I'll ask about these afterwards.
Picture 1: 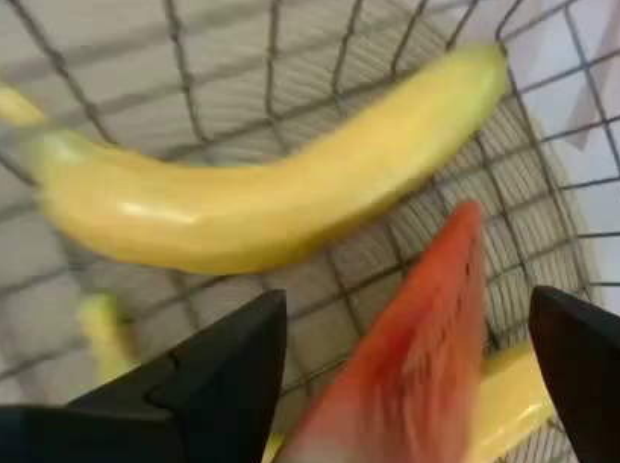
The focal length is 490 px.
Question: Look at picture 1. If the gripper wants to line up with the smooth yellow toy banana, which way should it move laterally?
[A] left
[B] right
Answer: A

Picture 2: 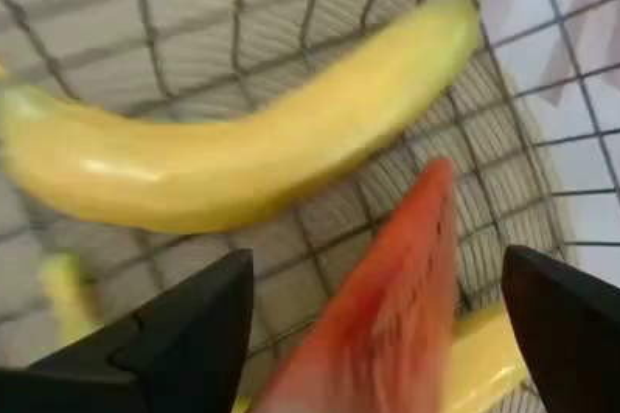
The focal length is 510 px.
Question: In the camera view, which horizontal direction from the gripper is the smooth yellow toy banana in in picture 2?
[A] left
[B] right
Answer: A

